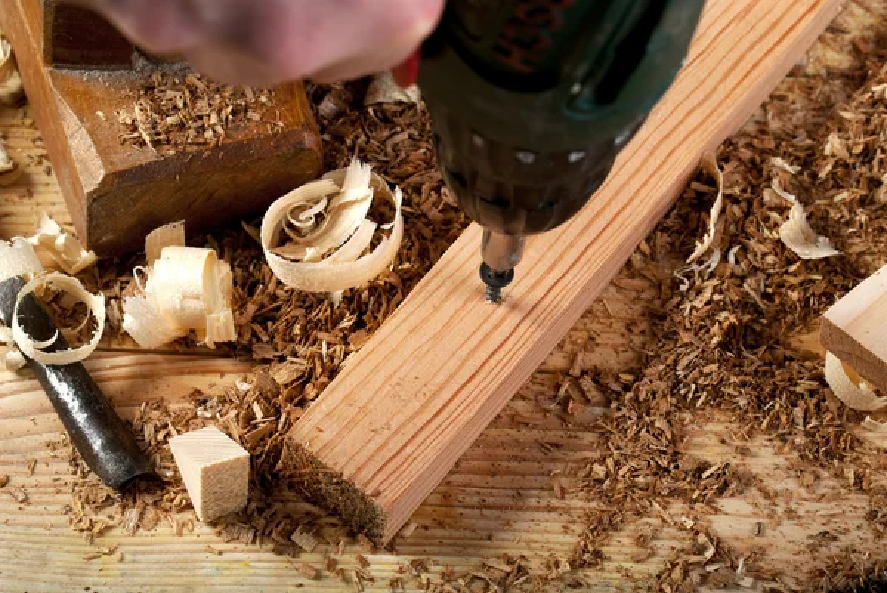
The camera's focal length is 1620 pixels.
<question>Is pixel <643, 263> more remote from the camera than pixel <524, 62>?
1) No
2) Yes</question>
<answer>2) Yes</answer>
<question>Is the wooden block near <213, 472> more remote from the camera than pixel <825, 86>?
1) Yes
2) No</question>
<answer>2) No</answer>
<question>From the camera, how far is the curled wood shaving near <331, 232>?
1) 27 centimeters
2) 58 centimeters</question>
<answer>2) 58 centimeters</answer>
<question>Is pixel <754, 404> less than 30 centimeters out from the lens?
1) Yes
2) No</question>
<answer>2) No</answer>
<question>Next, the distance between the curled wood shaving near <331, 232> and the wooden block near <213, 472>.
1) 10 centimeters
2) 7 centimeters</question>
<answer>1) 10 centimeters</answer>
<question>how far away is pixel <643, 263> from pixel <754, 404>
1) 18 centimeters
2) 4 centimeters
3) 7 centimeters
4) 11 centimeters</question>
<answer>3) 7 centimeters</answer>
